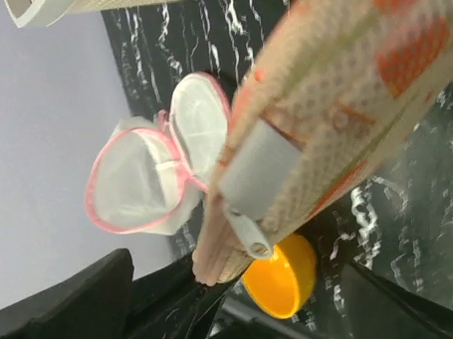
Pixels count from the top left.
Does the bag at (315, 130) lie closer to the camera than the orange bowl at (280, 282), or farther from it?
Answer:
closer
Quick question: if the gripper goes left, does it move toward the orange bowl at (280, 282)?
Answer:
no
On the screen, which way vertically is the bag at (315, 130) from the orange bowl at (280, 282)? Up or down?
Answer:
up
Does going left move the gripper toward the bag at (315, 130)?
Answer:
no
